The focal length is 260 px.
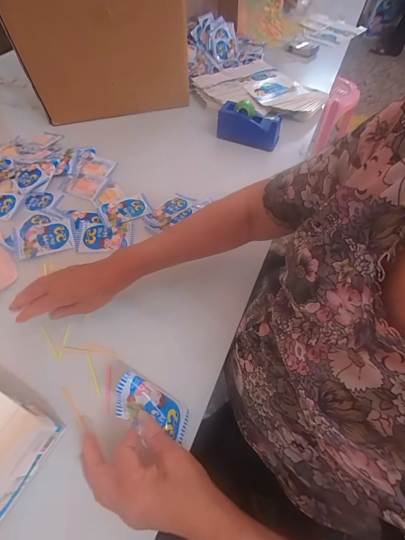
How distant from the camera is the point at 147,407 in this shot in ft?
0.983

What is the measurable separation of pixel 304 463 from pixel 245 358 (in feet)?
0.420

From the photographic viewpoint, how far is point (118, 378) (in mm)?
360

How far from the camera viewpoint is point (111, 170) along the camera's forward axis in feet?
1.877

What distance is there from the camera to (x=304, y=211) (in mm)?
298

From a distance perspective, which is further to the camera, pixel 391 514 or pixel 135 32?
pixel 135 32

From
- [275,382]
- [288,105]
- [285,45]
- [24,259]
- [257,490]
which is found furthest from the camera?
[285,45]

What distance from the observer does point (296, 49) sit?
3.075 feet

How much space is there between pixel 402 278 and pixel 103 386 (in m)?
0.360

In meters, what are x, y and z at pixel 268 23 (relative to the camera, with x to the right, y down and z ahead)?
(0.267, -0.995, 1.038)

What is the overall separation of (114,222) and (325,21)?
1.345 meters

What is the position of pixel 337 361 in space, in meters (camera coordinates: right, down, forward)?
(0.117, 0.080, 0.224)

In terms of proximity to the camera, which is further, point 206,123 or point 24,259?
point 206,123

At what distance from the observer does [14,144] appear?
0.618m

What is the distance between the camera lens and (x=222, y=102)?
2.288 feet

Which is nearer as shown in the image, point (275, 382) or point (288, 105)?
point (275, 382)

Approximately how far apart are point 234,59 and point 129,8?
0.455 m

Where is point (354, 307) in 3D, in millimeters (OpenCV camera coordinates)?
(128, 31, 216)

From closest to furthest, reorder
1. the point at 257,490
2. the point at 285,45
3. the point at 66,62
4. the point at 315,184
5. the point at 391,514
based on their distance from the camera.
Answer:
the point at 391,514 → the point at 315,184 → the point at 257,490 → the point at 66,62 → the point at 285,45

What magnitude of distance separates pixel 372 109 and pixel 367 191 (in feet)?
8.139

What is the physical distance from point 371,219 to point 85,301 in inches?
13.23

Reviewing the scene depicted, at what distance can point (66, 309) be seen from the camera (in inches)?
13.73

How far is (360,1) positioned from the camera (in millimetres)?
1282
